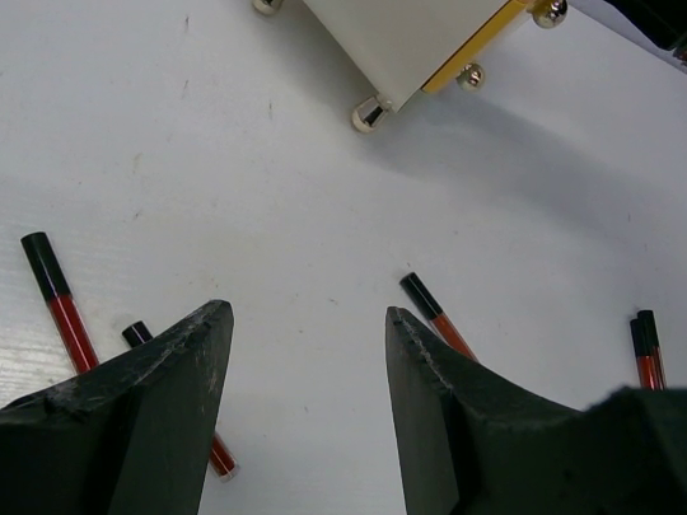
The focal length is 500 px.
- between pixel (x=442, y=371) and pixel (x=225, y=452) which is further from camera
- Pixel (x=225, y=452).
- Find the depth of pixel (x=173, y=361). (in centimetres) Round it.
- 10 cm.
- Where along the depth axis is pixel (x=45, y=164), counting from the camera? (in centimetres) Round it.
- 28 cm.
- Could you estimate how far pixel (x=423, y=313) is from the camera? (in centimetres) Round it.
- 39 cm.
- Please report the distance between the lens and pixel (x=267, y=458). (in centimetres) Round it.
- 30 cm.
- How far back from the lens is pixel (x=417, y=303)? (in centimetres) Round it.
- 39 cm.
